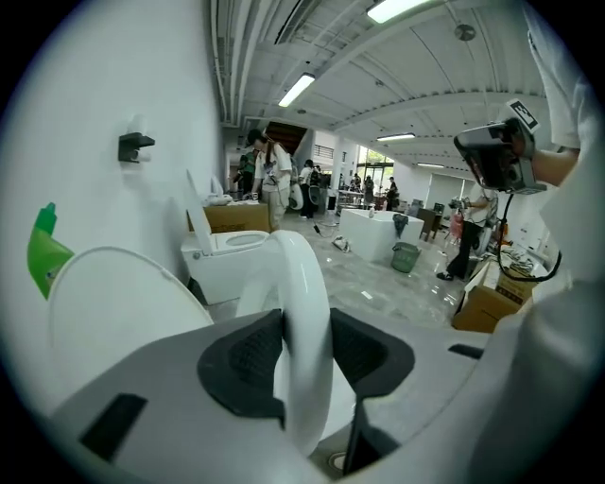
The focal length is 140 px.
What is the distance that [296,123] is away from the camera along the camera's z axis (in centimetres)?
353.2

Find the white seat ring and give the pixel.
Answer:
(301,285)

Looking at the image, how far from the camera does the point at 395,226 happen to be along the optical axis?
180.5cm

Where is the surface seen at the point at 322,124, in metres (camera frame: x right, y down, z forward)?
(0.584, -3.727, 3.807)

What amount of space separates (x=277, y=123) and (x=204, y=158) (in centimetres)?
314.7

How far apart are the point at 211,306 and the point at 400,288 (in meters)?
1.816

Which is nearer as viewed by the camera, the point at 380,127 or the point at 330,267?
the point at 330,267

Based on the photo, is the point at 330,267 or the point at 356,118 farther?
the point at 356,118

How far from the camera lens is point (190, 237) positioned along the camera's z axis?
0.898 metres

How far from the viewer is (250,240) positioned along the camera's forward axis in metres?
1.221

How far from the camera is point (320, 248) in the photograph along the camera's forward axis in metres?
2.165

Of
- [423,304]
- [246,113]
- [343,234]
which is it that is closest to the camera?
[423,304]

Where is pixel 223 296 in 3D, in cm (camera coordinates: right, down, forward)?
(-63.1, 43.6, 98.6)

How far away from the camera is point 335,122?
3.659 meters

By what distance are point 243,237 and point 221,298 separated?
535 mm

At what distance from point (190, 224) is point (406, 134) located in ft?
16.552

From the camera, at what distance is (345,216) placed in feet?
7.216

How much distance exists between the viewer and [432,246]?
277.3cm
